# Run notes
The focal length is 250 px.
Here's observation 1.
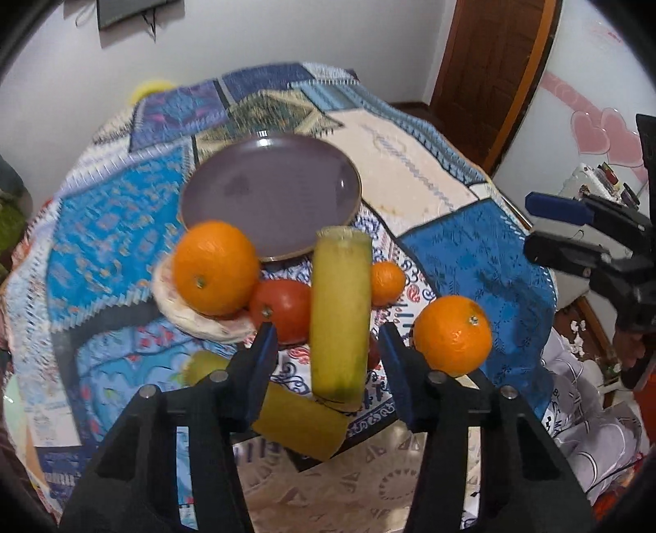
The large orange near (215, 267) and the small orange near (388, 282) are 0.122 m apart.
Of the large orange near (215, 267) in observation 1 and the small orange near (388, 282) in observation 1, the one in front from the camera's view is the large orange.
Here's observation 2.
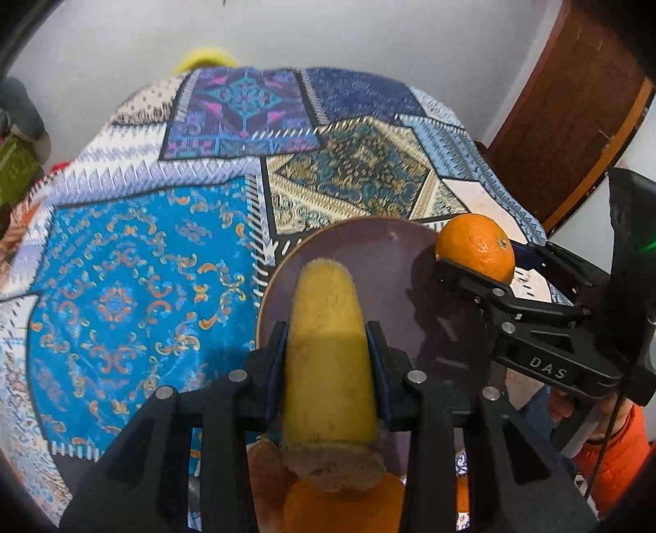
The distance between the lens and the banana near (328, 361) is 0.089 m.
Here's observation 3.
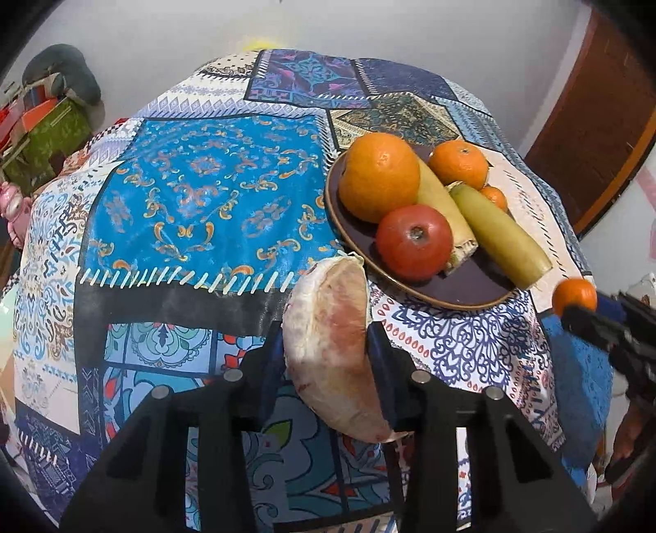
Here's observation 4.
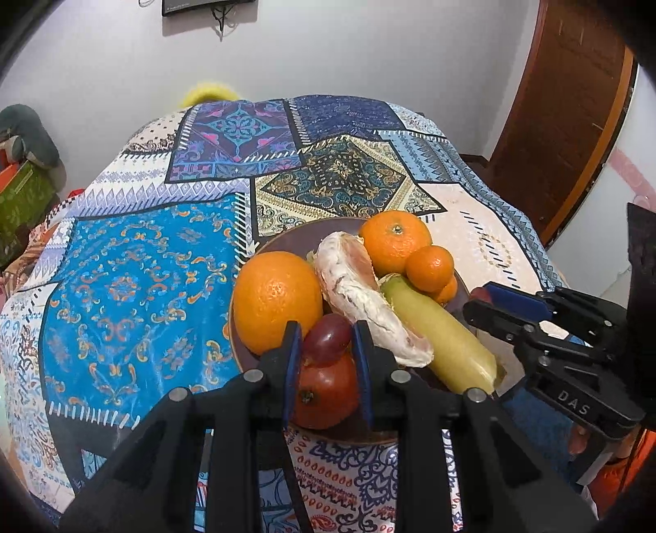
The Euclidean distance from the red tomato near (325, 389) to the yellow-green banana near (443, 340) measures 0.080 m.
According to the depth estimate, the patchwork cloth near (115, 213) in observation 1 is 0.230 m from the camera.
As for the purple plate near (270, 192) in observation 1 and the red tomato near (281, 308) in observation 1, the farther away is the purple plate.
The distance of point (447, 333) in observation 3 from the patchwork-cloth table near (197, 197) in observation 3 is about 0.217 m.
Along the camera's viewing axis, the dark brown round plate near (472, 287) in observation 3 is 0.171 m out.
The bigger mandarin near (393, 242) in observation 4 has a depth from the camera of 0.186 m.
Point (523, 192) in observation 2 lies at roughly 1.432 m from the camera.
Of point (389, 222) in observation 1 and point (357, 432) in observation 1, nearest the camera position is point (357, 432) in observation 1.
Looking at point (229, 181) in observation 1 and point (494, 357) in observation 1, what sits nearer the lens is point (494, 357) in observation 1.
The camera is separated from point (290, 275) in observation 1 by 0.213 m.
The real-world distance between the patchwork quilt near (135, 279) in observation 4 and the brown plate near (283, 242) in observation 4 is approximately 0.147 m.
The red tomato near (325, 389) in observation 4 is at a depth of 0.114 m.
